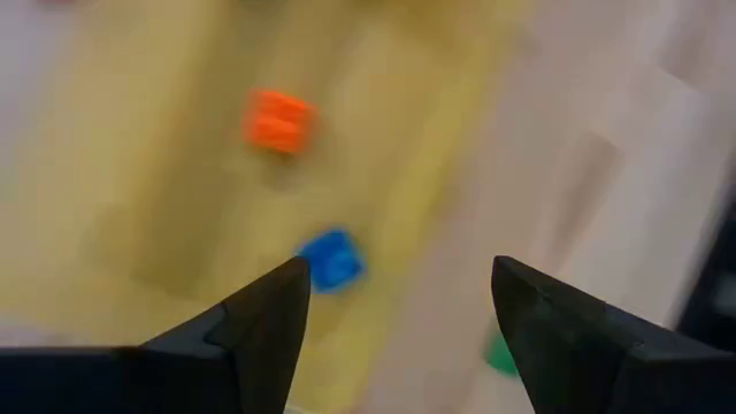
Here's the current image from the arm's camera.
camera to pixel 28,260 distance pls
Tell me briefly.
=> Around 221 mm.
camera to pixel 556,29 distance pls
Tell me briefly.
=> Around 269 mm.
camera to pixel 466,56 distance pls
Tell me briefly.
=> Around 258 mm.
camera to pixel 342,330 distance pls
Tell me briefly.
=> Around 254 mm.
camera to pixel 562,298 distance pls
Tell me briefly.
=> Around 77 mm.
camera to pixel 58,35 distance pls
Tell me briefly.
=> Around 217 mm.
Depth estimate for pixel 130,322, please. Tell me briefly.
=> Close to 230 mm.
